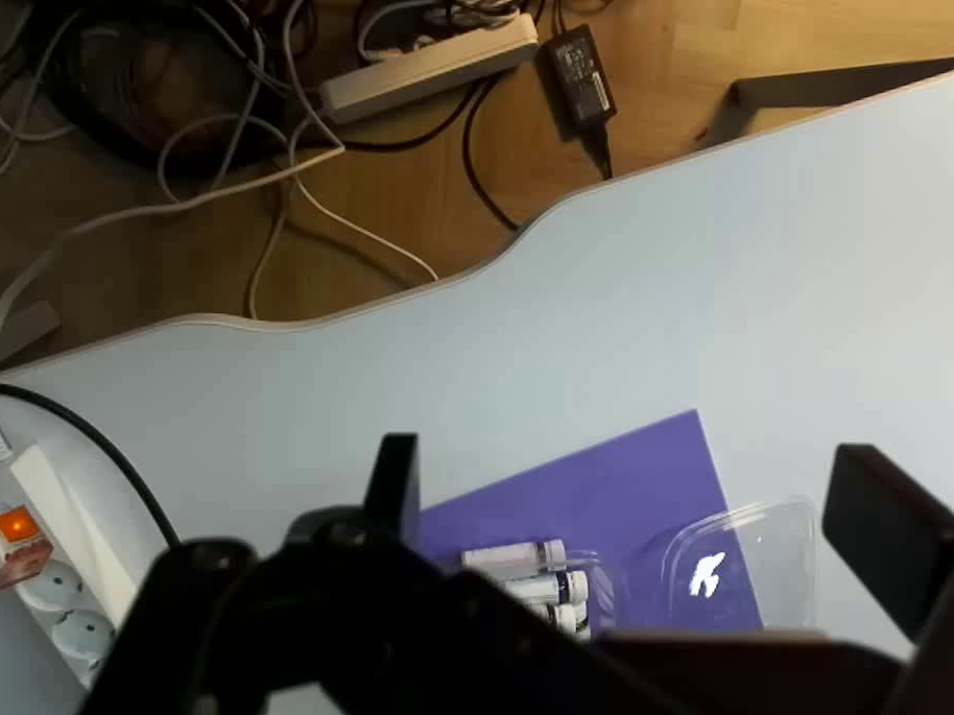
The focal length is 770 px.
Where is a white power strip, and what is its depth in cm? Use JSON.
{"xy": [477, 53], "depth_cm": 105.3}
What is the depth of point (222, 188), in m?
1.13
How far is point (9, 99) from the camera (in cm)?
107.3
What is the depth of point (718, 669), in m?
0.09
